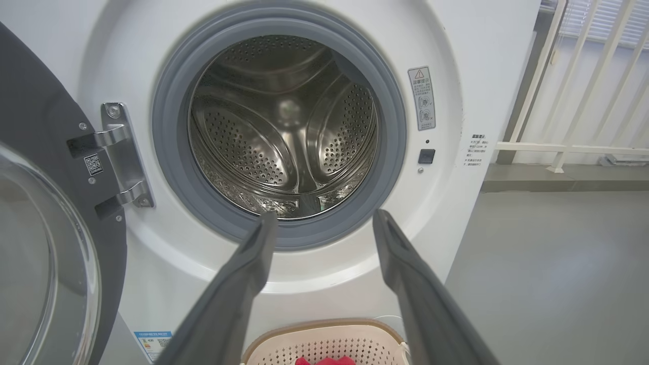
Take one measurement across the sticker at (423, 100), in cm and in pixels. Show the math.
True span ≈ 8.1 cm
Edges: (418, 67), (429, 129)
Span in the image = √((429 − 418)² + (129 − 67)²) = 63 px
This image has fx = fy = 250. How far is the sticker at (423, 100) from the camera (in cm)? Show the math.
Depth = focal length × true span / span in the image = 250 × 8.1 / 63 = 32.1 cm
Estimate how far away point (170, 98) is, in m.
0.271
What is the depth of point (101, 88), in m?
0.256
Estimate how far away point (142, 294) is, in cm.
37.5
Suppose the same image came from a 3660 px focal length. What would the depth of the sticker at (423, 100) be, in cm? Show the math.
Depth = focal length × true span / span in the image = 3660 × 8.1 / 63 = 470.6 cm
